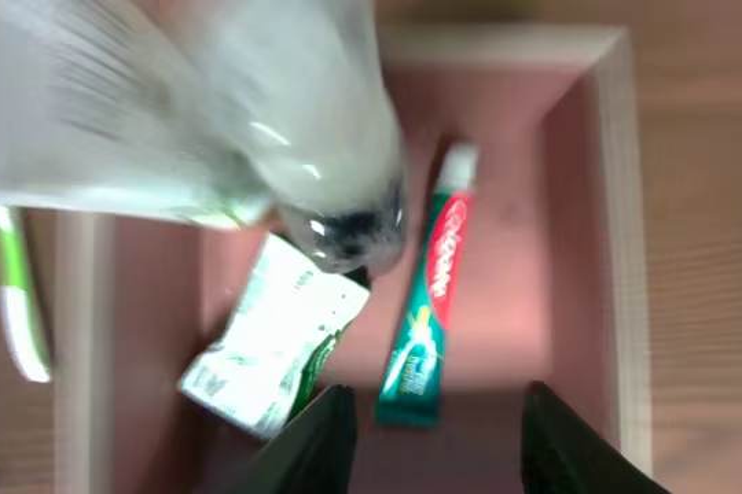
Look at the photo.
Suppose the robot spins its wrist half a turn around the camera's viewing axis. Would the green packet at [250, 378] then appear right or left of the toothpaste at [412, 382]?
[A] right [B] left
[A]
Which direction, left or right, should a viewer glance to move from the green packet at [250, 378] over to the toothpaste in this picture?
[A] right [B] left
[A]
